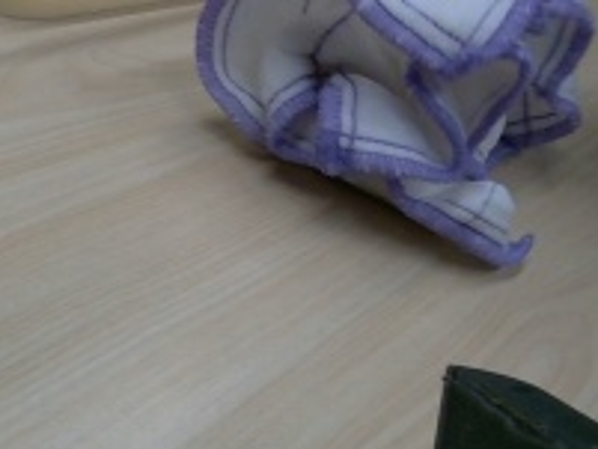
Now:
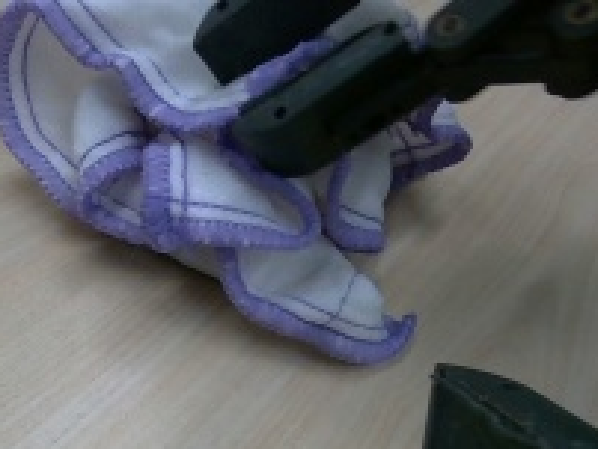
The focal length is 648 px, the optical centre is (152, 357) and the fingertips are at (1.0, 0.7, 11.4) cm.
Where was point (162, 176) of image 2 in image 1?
[335, 114]
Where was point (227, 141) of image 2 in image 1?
[414, 75]
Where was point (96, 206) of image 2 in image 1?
[282, 140]
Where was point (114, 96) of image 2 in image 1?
[295, 45]
